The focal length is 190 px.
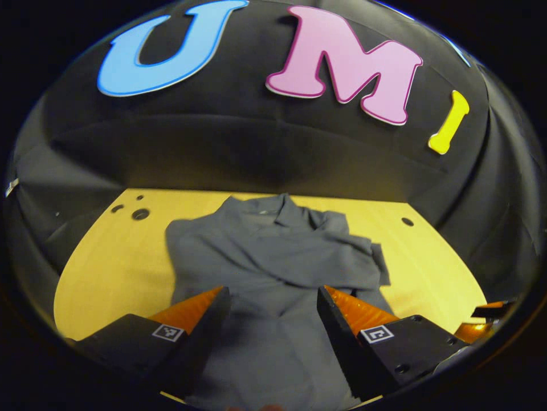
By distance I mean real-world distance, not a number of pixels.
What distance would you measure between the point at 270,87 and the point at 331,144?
0.206 metres

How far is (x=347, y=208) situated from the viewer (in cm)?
52.3

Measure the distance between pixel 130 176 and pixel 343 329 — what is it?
0.556 m

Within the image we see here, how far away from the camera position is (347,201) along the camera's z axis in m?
0.559

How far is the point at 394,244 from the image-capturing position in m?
0.404

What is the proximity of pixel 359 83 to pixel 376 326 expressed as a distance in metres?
0.440

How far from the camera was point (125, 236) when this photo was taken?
0.309 m

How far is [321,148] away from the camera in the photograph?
402 millimetres

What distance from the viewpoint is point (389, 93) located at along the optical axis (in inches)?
11.14

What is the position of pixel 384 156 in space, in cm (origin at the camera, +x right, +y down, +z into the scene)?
(31.3, -16.0, 42.9)

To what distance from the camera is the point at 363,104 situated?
31.3 centimetres

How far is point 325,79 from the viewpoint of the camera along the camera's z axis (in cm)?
27.0

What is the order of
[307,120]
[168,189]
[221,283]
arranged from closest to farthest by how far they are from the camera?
[221,283] < [307,120] < [168,189]

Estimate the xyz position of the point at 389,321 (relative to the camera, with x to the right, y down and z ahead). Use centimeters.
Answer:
(7.2, 8.0, 7.3)

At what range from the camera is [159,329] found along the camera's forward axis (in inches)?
2.39

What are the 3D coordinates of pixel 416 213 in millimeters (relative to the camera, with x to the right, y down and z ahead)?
(575, 30, 571)

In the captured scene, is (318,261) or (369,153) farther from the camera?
(369,153)

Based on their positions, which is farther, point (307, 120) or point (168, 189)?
point (168, 189)

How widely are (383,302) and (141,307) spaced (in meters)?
0.411

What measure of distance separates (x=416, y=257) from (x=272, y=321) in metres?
0.424

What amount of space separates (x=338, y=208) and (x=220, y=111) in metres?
0.428

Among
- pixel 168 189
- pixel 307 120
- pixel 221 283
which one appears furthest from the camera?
pixel 168 189

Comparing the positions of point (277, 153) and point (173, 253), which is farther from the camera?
point (277, 153)
